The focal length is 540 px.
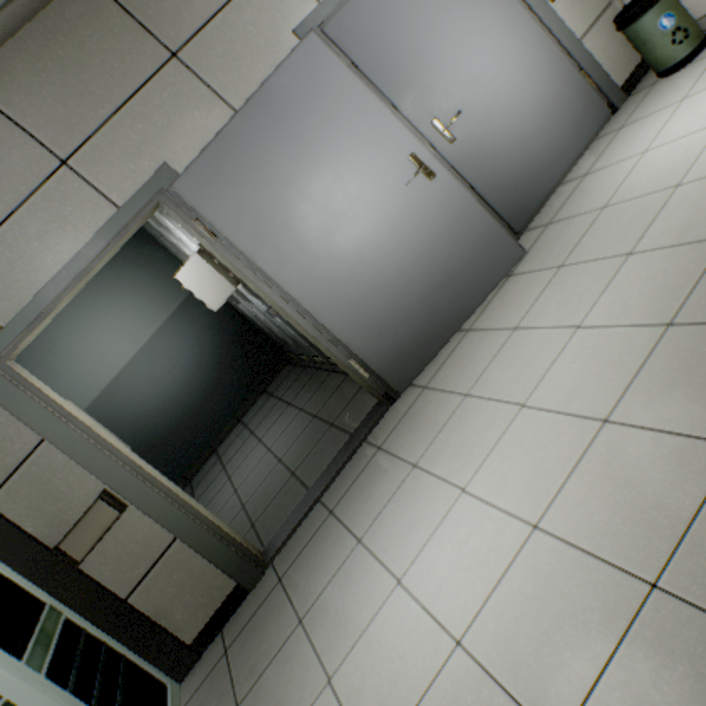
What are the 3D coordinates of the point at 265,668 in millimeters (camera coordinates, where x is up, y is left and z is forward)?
(-1595, 455, 2777)

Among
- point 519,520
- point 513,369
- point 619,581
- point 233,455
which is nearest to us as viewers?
point 619,581

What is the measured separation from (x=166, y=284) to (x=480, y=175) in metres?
4.39

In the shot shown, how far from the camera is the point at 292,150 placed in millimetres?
3301

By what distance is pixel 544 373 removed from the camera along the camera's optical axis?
2.72 m

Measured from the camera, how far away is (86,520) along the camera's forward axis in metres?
3.09

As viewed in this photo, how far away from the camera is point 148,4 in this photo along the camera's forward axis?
318 centimetres

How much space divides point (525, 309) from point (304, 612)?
2.12 m

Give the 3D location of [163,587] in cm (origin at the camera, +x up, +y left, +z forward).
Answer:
(-145, 119, 332)

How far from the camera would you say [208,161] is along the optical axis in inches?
126

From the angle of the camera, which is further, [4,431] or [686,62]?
[686,62]

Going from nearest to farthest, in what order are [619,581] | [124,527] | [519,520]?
[619,581] → [519,520] → [124,527]

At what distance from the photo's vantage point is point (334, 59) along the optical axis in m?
3.28

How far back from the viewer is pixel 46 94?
3.00 meters

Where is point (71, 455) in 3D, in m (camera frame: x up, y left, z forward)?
(-0.60, 1.68, 3.08)

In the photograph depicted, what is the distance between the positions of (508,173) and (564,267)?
1149mm

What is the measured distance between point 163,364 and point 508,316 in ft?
15.8

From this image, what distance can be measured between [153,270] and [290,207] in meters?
4.02

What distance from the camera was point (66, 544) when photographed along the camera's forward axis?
10.0 feet

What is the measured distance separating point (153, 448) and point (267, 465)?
8.33ft

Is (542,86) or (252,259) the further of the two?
(542,86)

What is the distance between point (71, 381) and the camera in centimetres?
641

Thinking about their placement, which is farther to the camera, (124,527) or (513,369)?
(124,527)
